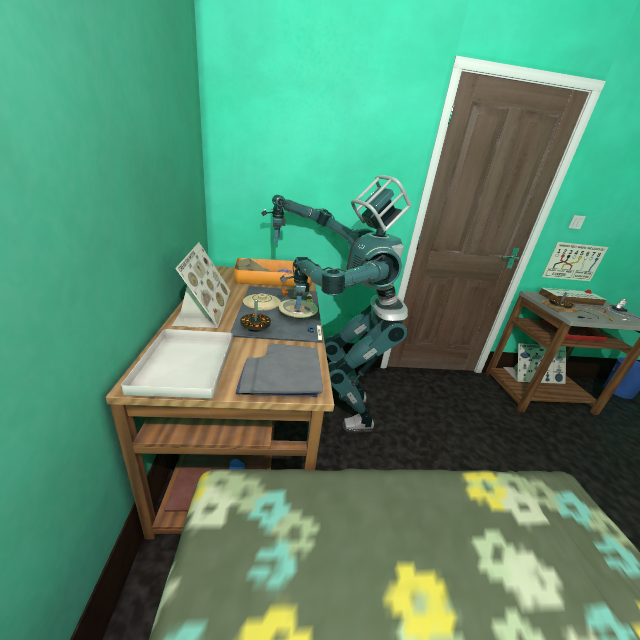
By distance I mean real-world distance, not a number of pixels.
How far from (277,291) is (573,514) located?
1.543 m

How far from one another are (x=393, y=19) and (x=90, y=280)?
6.186ft

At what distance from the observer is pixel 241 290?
1760mm

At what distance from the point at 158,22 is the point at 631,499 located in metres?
3.177

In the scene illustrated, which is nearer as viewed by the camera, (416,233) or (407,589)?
(407,589)

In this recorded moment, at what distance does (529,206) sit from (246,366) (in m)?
2.131

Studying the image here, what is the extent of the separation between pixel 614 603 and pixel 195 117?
7.970 feet

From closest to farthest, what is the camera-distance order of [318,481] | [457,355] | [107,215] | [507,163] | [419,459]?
[107,215], [318,481], [419,459], [507,163], [457,355]

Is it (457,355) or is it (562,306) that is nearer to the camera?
(562,306)

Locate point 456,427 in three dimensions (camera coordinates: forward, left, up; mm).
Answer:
(2060, -910, -716)

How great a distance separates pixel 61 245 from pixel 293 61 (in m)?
1.554

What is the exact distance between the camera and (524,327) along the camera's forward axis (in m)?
2.273

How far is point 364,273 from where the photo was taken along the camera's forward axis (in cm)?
124.4

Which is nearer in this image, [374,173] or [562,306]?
[374,173]

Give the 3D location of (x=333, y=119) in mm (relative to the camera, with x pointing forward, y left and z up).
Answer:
(1754, -77, 1138)

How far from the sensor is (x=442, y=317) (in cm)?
241.6

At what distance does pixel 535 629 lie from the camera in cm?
73.7

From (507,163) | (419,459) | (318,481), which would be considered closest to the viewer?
(318,481)

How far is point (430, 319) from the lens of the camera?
2.419 meters

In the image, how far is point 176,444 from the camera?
1046 millimetres

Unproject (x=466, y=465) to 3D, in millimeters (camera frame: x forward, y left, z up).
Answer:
(1795, -851, -845)

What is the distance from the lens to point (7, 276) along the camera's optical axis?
0.593 meters

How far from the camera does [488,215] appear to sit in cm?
207.3
